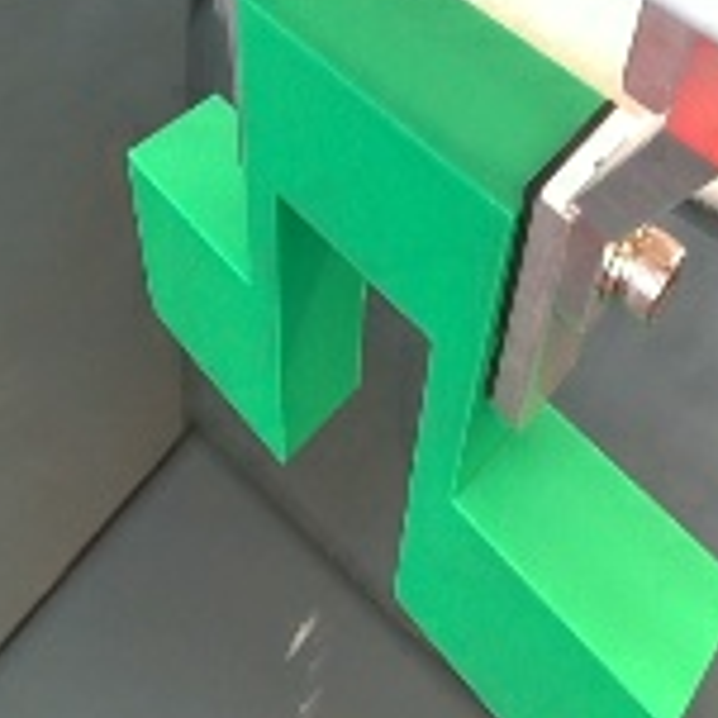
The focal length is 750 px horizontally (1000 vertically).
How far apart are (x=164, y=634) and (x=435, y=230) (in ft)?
1.032

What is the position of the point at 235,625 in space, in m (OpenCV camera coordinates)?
(-0.066, 0.107, 0.394)

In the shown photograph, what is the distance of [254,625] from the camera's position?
1.295ft

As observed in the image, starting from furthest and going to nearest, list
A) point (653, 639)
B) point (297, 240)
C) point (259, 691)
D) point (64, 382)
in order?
point (64, 382) > point (259, 691) > point (297, 240) > point (653, 639)

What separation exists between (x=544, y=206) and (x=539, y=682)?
0.275 feet

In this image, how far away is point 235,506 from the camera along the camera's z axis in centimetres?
43.1

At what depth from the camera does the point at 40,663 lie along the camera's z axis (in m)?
0.378

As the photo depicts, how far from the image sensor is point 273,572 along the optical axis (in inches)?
16.19

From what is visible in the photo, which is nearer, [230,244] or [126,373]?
[230,244]

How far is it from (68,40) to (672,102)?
380mm

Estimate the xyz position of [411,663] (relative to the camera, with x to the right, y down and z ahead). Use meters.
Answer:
(0.027, 0.121, 0.389)

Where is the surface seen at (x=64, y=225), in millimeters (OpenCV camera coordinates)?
(-161, -54, 404)

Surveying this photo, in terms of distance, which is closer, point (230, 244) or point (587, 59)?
point (230, 244)

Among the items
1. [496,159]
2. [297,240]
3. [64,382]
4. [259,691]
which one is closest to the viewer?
[496,159]

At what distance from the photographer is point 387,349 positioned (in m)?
0.397

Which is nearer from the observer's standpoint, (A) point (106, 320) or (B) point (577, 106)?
(B) point (577, 106)

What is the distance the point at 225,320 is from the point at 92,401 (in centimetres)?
24.0

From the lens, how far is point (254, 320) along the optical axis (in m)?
0.189

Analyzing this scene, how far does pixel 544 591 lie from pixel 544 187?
0.064 meters

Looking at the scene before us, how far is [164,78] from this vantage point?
17.53 inches

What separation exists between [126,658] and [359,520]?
0.438 feet

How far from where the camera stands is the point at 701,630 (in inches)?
5.67

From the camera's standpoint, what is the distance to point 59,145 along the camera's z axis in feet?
1.317
